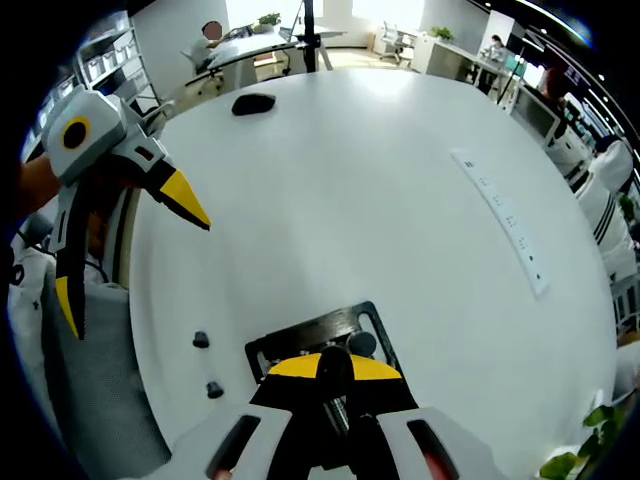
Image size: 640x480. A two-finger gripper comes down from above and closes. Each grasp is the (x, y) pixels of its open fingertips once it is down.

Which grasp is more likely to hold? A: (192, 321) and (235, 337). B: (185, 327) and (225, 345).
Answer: B

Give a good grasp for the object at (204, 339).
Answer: [[191, 342], [215, 338]]

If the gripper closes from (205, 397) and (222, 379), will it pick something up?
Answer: Yes

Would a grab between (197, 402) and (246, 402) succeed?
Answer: No

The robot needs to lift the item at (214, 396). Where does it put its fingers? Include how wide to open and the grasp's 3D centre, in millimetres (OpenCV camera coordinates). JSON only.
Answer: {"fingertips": [[208, 371], [225, 405]], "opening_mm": 41, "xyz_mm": [-120, 139, 168]}

